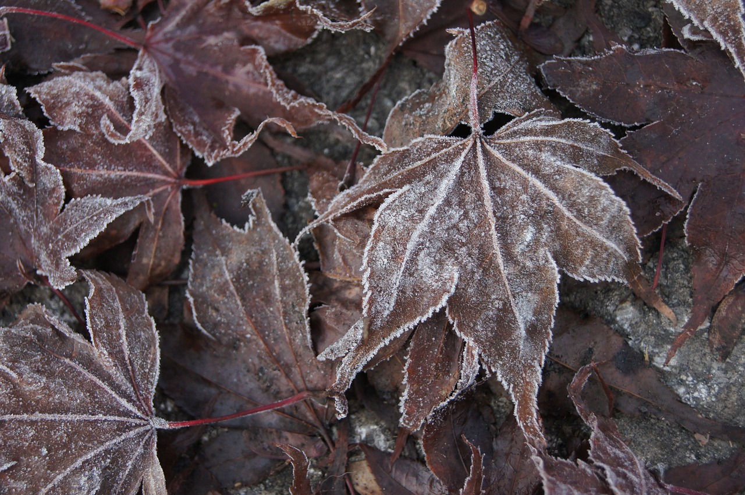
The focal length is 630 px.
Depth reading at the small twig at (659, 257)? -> 0.125 metres.
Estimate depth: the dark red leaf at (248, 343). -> 0.131 metres.
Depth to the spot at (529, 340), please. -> 0.112 metres.
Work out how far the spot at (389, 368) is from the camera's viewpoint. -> 0.131 metres.
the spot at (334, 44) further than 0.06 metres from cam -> Yes.
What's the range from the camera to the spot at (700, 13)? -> 0.113 metres.
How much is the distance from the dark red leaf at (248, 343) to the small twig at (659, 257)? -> 0.085 metres.
